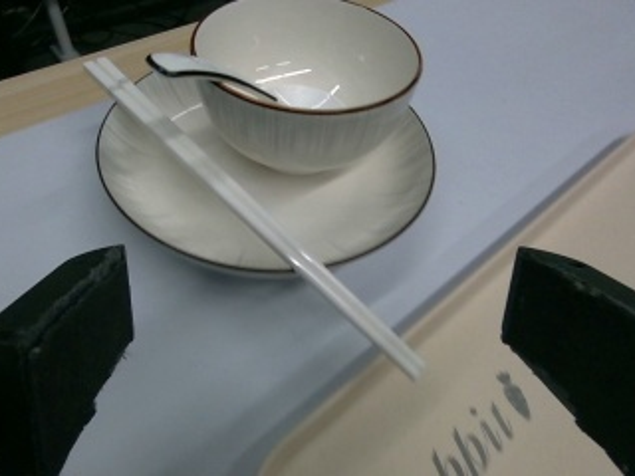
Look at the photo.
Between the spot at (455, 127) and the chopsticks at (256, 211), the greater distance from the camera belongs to the spot at (455, 127).
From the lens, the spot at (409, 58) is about 23 centimetres away.
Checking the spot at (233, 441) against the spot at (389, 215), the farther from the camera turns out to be the spot at (389, 215).
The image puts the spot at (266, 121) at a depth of 19 centimetres.
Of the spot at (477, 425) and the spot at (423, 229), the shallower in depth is the spot at (477, 425).
